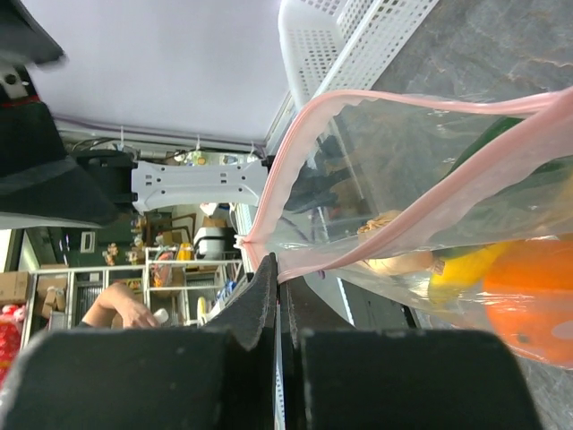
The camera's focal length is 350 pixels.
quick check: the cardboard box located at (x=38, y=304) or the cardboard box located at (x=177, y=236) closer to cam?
The cardboard box located at (x=38, y=304).

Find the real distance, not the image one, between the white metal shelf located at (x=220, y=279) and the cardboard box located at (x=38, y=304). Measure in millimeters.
1768 millimeters.

